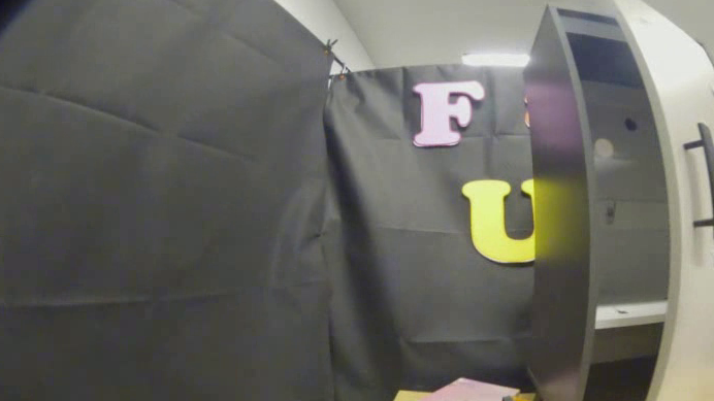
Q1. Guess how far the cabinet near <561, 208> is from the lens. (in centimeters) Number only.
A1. 50.5

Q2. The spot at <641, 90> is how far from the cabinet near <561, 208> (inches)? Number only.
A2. 22.0

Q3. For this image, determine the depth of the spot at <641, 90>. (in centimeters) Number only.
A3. 60.5

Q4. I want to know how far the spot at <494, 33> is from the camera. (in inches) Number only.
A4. 94.8

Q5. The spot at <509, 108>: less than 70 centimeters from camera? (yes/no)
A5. no

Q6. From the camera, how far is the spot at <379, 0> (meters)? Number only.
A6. 2.254

